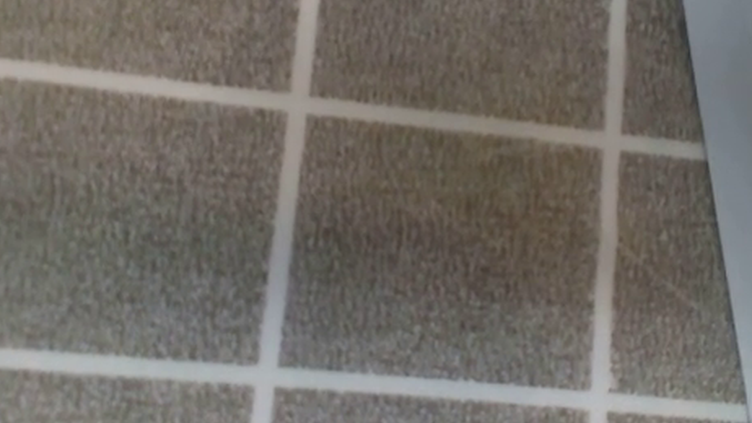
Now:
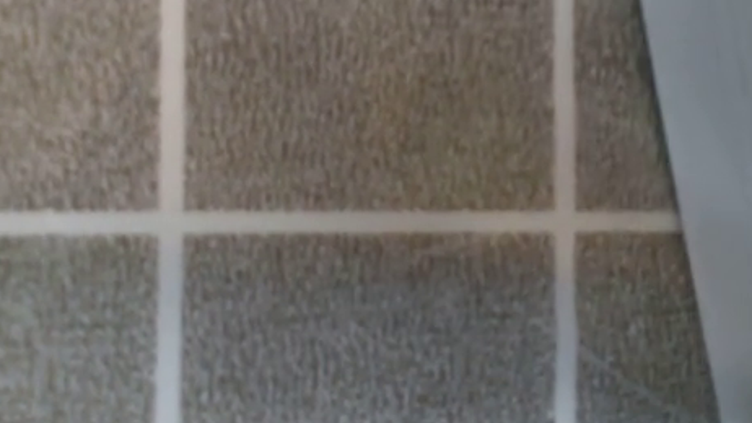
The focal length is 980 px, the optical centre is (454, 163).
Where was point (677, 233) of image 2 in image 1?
[705, 162]
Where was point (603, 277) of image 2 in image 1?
[641, 189]
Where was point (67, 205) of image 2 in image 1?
[222, 82]
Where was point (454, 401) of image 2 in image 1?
[512, 275]
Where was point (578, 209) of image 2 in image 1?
[624, 132]
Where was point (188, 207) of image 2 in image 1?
[312, 93]
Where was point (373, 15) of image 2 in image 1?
out of view
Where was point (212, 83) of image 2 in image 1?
[339, 3]
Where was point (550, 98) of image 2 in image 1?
[606, 43]
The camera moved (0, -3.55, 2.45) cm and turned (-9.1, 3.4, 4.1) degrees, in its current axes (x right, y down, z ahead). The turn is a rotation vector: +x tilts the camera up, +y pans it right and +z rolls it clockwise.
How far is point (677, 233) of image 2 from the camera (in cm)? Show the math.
In image 1: (705, 162)
Lens distortion: small
With the camera's turn undone = (705, 162) rotated by (9.1, -3.4, -4.1) degrees = (641, -10)
Shift in y = -10 - 233 = -243 px
Pixels from centre = -10 - 163 = -173 px
Depth = (focal length * move down - pixels from centre * move ahead) / shift = (980 * (-3.55) - (-173) * 2.45) / (-243) = (-3479 - (-423.85)) / (-243) = -3055.15 / (-243) = 12.6 cm
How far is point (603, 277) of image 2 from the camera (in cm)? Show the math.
In image 1: (641, 189)
Lens distortion: small
With the camera's turn undone = (641, 189) rotated by (9.1, -3.4, -4.1) degrees = (579, 22)
Shift in y = 22 - 277 = -255 px
Pixels from centre = 22 - 163 = -141 px
Depth = (focal length * move down - pixels from centre * move ahead) / shift = (980 * (-3.55) - (-141) * 2.45) / (-255) = (-3479 - (-345.45)) / (-255) = -3133.55 / (-255) = 12.3 cm
